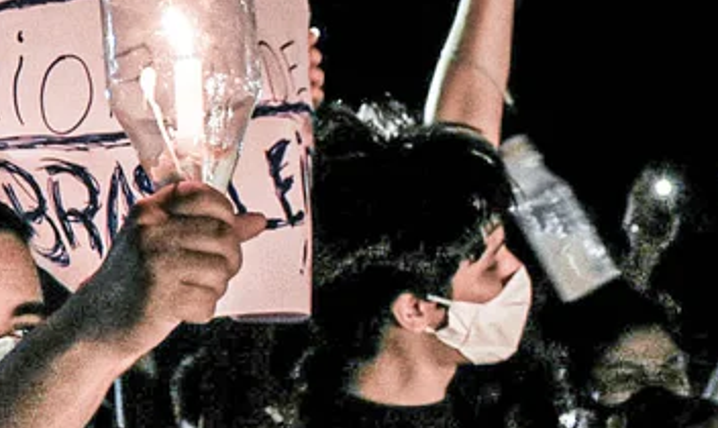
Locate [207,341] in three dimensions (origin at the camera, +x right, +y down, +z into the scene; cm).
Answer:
(-45, 38, 412)

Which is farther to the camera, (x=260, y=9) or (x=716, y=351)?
(x=716, y=351)

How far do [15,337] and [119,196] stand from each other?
0.71 metres

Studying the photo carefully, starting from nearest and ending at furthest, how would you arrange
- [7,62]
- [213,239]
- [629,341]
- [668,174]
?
[213,239] < [7,62] < [629,341] < [668,174]

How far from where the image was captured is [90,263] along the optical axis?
241 centimetres

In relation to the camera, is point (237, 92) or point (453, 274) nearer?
point (237, 92)

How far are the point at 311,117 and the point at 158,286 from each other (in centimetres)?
163

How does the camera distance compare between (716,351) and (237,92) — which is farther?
(716,351)

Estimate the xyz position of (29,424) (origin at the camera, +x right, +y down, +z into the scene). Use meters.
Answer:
(-0.29, 0.19, 1.23)

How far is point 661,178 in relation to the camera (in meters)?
5.87

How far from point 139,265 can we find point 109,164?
1.30 m

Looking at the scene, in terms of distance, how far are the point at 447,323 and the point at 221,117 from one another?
71.6 inches

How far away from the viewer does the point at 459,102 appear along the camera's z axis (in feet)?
10.5

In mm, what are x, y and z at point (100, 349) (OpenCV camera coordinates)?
(-229, 121, 1225)

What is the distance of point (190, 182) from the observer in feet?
3.96

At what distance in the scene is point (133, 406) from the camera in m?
4.19

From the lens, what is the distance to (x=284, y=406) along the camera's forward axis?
3.88 m

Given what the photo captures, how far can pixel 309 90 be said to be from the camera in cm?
277

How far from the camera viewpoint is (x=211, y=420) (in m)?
3.94

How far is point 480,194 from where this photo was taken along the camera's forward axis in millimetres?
3030

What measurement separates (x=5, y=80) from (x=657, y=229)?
12.2 feet

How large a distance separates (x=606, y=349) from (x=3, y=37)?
2.53 meters

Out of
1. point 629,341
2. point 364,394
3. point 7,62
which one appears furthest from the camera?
point 629,341
